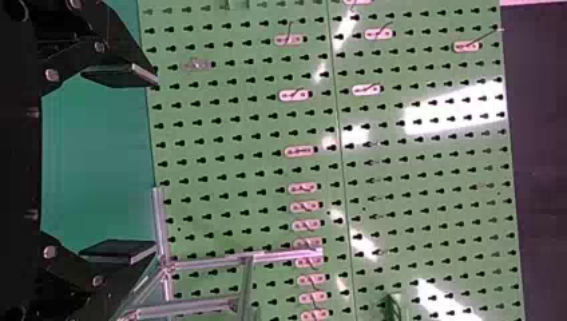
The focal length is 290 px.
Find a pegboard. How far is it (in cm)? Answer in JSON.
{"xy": [393, 158], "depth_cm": 79.4}
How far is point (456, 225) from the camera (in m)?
0.816
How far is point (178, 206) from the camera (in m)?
0.754
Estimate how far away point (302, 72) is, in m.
0.774
